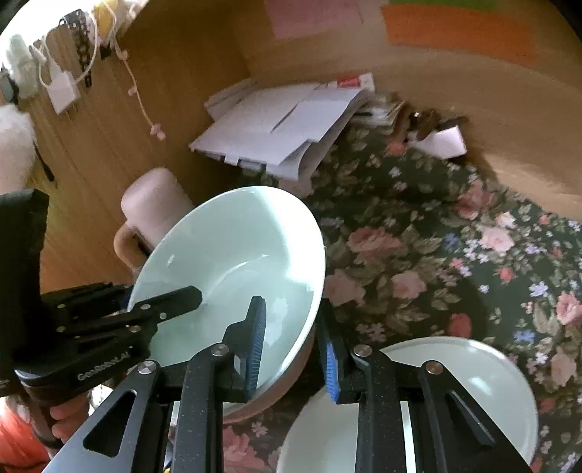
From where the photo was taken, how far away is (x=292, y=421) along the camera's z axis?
0.487ft

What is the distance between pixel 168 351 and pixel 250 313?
9.7 centimetres

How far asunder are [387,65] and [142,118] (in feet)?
1.12

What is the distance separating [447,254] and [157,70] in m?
0.44

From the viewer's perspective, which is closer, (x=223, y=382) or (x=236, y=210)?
(x=223, y=382)

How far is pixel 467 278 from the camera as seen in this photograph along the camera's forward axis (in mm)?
193

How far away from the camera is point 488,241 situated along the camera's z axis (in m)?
0.21

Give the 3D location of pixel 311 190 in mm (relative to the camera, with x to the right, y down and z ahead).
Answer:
(25, -57, 293)

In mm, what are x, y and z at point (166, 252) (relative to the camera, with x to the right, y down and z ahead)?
(-97, 12, 168)

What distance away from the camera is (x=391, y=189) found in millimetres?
255

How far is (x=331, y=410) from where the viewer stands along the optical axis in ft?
0.43

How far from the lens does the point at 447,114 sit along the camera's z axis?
0.24m

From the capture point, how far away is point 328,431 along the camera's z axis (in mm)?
125

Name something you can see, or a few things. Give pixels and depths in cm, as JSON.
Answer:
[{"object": "floral tablecloth", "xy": [430, 239], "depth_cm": 23.8}, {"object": "white plate", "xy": [468, 378], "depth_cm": 11.3}]

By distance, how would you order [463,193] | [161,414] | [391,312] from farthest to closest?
[463,193], [391,312], [161,414]

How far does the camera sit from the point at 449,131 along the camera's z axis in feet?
0.69

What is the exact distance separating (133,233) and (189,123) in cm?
18.3

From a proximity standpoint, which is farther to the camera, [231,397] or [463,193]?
[463,193]
